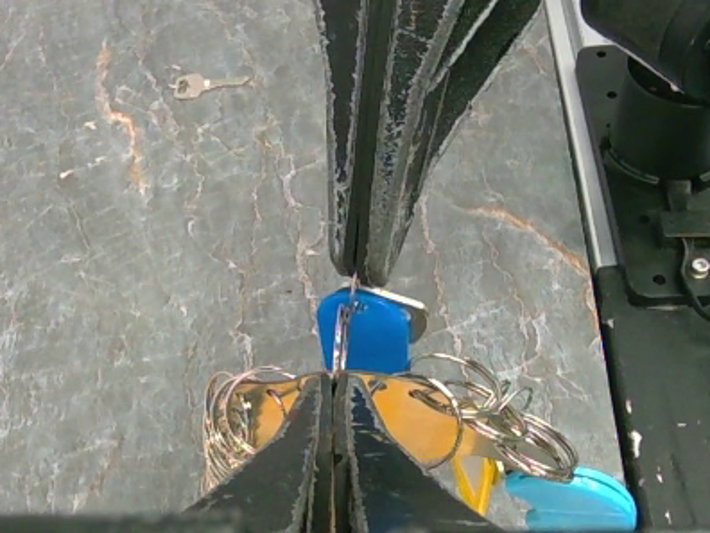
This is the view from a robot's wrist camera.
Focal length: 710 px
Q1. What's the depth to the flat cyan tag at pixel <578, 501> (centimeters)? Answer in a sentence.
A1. The photo places the flat cyan tag at pixel <578, 501> at a depth of 18.1 centimeters.

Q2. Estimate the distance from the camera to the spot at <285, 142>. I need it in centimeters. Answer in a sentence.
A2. The distance from the camera to the spot at <285, 142> is 45.7 centimeters.

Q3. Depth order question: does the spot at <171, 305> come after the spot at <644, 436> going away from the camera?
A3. Yes.

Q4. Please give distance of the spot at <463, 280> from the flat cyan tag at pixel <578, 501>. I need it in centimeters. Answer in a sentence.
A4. The real-world distance between the spot at <463, 280> and the flat cyan tag at pixel <578, 501> is approximately 20.2 centimeters.

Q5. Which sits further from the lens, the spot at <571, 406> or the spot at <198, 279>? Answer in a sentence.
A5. Of the pair the spot at <198, 279> and the spot at <571, 406>, the one farther out is the spot at <198, 279>.

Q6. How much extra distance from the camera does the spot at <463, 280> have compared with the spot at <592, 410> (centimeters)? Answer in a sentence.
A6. Relative to the spot at <592, 410>, the spot at <463, 280> is further back by 5.2 centimeters.

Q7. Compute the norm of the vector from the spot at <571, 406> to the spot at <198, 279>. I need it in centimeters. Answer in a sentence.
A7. Taking depth into account, the spot at <571, 406> and the spot at <198, 279> are 21.1 centimeters apart.

